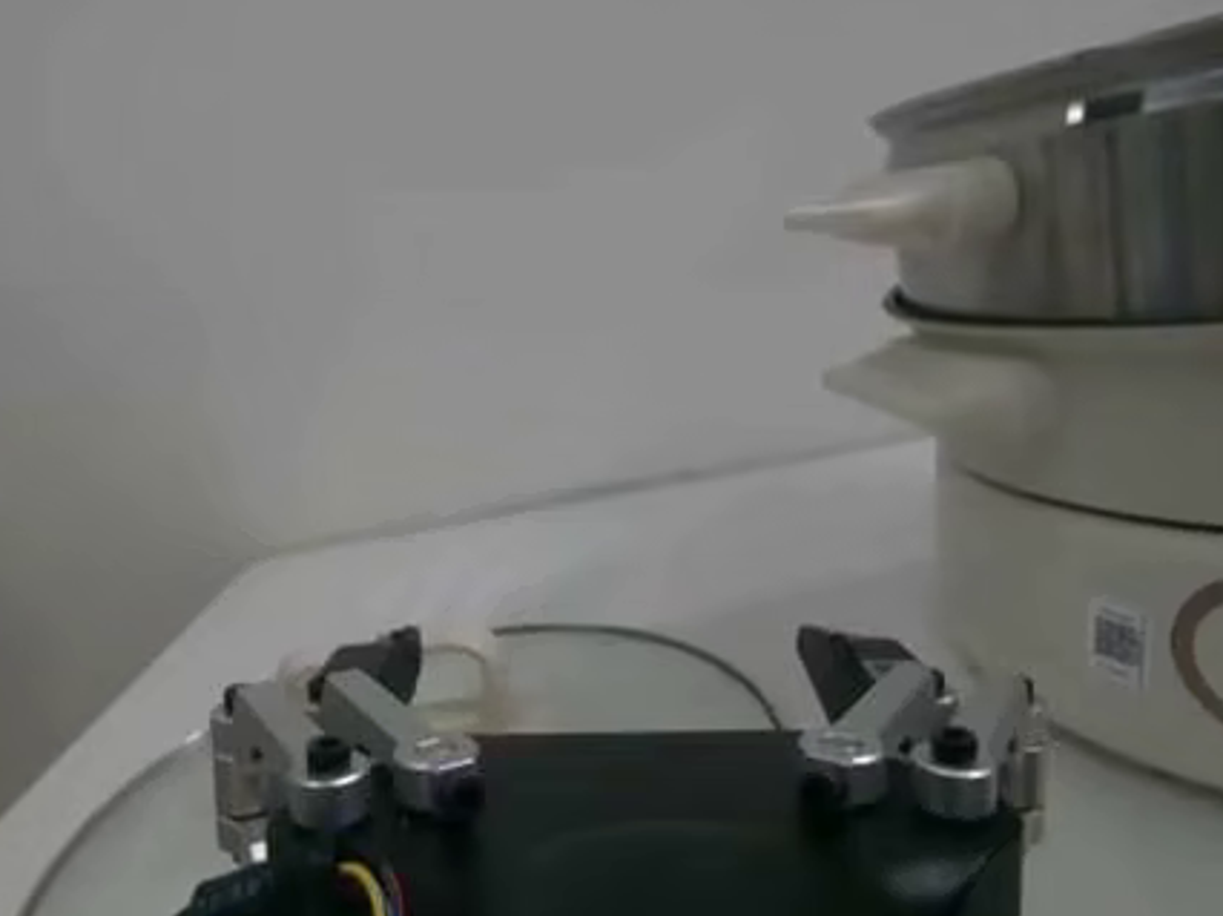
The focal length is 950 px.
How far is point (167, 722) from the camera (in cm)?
49.0
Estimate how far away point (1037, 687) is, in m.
0.312
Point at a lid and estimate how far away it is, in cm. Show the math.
Pixel: (1207, 55)
Edges: (1170, 30), (1188, 99)
Span in the image = sqrt((1188 - 1170)**2 + (99 - 30)**2) = 71 px
Real span ~ 1.7 cm
Distance = focal length * real span / span in the image = 950 * 1.7 / 71 = 22.7 cm
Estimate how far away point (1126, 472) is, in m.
0.264
